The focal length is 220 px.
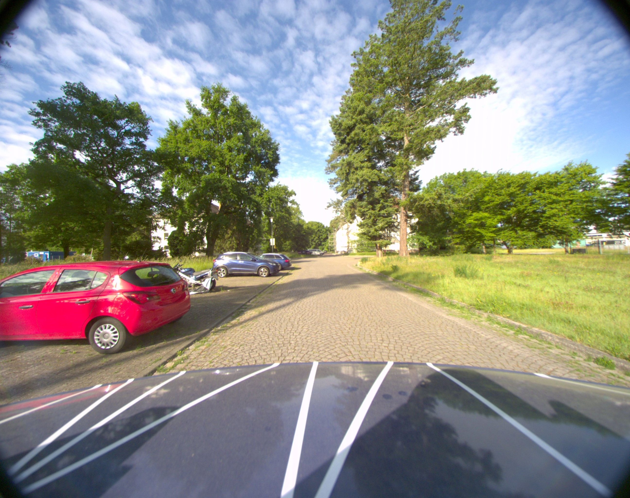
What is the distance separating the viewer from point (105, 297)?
358cm

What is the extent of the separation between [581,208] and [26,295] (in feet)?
121

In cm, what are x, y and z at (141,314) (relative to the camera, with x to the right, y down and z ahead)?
(-295, 107, 373)

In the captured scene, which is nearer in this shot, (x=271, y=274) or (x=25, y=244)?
(x=271, y=274)

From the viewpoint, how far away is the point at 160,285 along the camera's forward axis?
4.79 m

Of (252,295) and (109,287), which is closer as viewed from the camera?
(109,287)

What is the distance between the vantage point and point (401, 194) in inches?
1098

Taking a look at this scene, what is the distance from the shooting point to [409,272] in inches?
466

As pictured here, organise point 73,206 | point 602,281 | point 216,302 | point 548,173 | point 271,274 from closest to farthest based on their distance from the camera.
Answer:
point 216,302, point 602,281, point 271,274, point 73,206, point 548,173

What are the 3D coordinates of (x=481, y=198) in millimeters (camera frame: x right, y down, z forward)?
(22371, -7198, 29917)

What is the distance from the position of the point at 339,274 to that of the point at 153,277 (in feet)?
36.5

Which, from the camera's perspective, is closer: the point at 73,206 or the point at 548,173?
the point at 73,206

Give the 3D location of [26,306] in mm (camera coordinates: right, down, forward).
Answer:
(-4576, 876, 3492)

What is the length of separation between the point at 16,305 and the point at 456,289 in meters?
10.2

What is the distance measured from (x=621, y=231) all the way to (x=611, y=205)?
388cm

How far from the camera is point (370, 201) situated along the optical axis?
24.7 m

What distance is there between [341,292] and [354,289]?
93 cm

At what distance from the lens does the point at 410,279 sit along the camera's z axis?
34.1ft

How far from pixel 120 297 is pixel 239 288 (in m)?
6.89

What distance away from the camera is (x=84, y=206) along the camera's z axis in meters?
20.2

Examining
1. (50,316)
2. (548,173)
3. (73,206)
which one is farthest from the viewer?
(548,173)

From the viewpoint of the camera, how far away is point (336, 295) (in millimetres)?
7905

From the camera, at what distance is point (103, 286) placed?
429 cm
